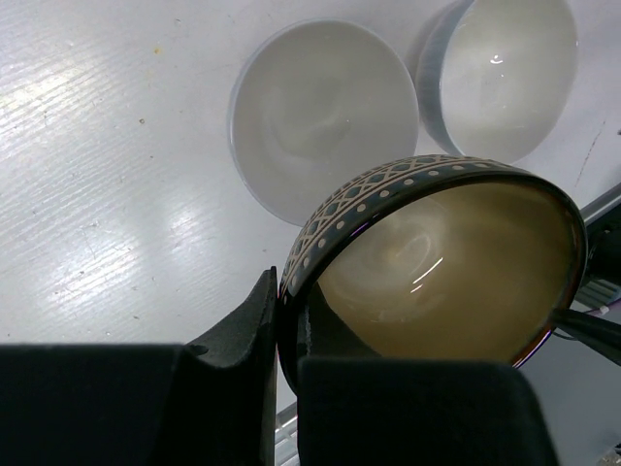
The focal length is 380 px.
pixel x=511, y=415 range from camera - 0.031 meters.
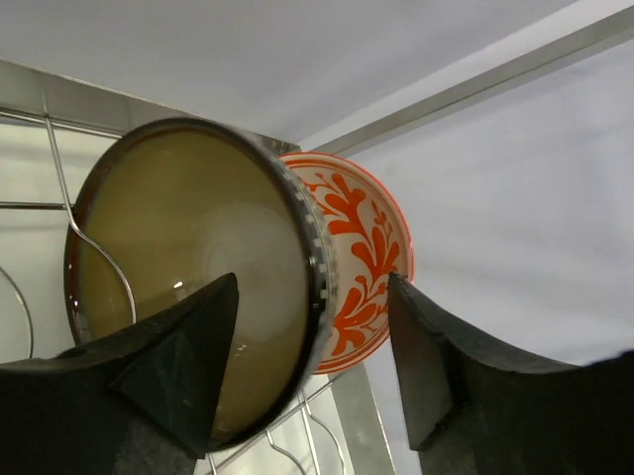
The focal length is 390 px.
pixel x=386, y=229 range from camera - 0.211 meters.
